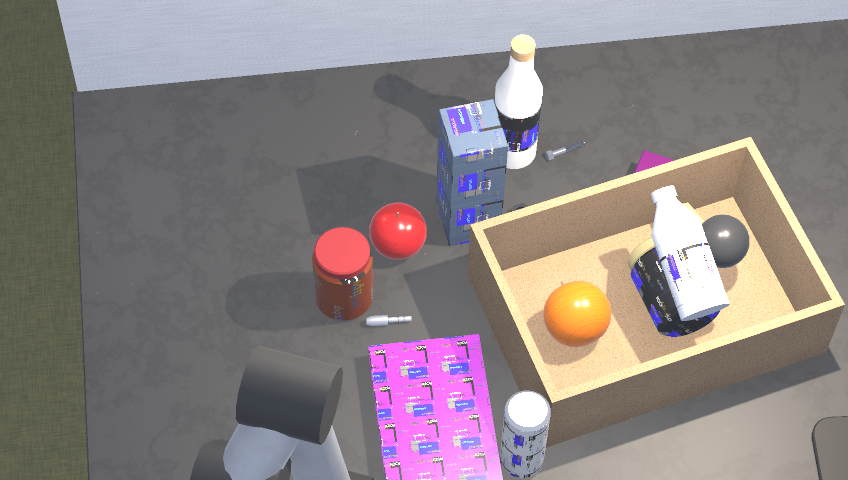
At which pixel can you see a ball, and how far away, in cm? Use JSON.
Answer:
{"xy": [726, 239], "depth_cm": 241.4}

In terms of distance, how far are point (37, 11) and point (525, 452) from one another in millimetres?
1974

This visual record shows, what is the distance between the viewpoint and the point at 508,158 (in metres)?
2.573

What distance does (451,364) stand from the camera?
2410 millimetres

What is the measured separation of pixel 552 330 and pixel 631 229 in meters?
0.214

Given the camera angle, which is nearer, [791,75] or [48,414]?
[791,75]

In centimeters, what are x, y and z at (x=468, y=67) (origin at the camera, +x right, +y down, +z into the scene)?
(6.1, -23.5, 267.9)

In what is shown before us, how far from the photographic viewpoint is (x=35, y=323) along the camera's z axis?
3537mm

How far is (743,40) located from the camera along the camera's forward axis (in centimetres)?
270.9

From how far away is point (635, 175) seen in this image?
244.5 centimetres

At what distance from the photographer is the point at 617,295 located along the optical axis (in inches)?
98.01

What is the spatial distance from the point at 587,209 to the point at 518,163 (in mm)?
162

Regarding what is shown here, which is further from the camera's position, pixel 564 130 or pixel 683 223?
pixel 564 130

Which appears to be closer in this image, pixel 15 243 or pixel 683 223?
pixel 683 223

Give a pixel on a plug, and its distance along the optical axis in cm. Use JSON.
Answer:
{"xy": [385, 320], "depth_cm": 245.6}

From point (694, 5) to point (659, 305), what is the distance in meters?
0.630

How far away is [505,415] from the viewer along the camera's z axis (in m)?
2.257

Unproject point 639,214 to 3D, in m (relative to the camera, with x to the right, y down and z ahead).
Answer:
(0.276, -0.033, 2.516)

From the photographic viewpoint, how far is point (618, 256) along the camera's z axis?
2.520 metres
